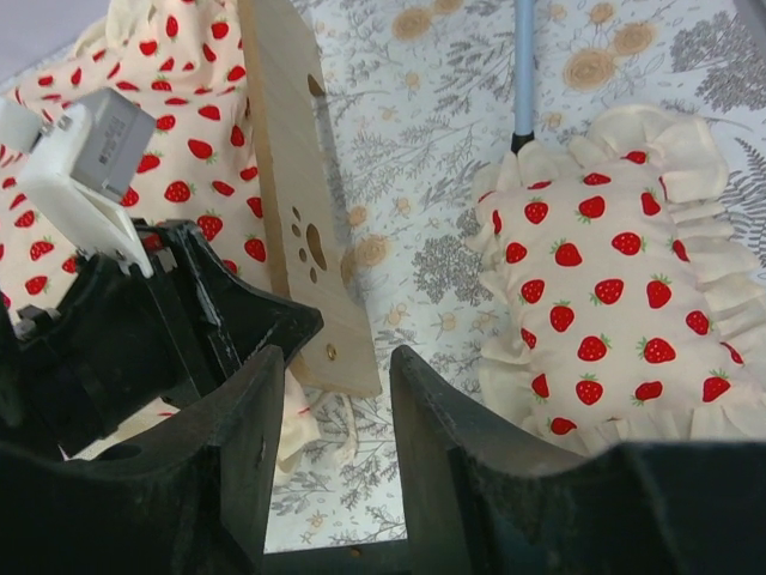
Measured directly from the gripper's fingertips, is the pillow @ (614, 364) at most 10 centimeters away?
Nope
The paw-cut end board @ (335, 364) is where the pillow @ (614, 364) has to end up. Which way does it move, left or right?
Left
